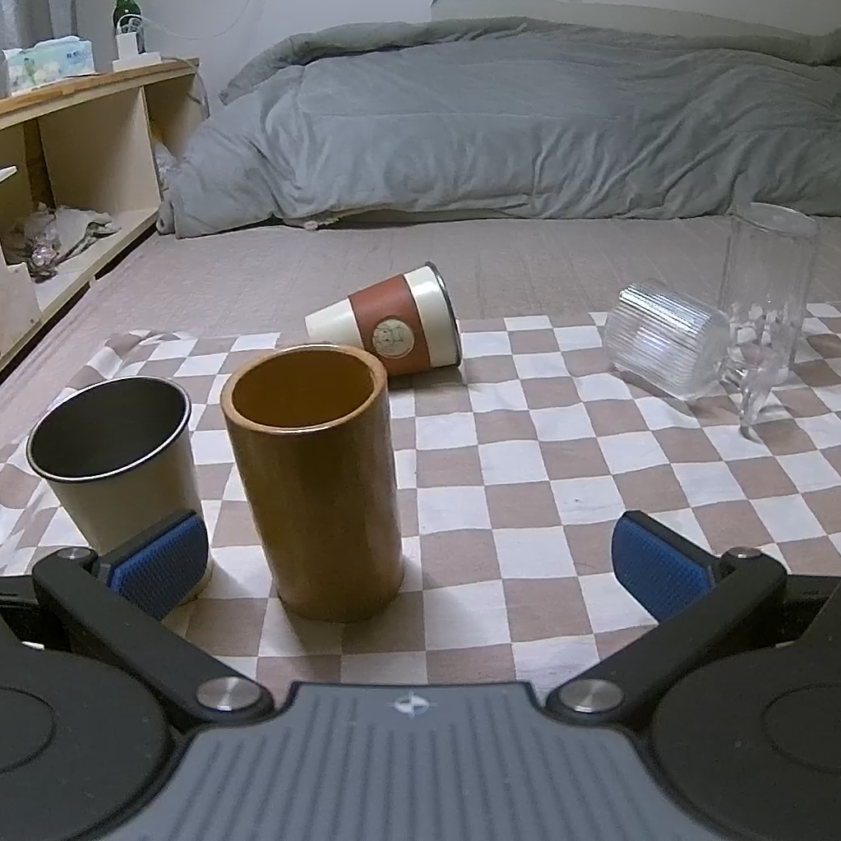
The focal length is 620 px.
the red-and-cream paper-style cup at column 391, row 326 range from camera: 42.6 cm
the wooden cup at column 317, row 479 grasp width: 6.3 cm
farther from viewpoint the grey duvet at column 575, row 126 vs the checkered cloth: the grey duvet
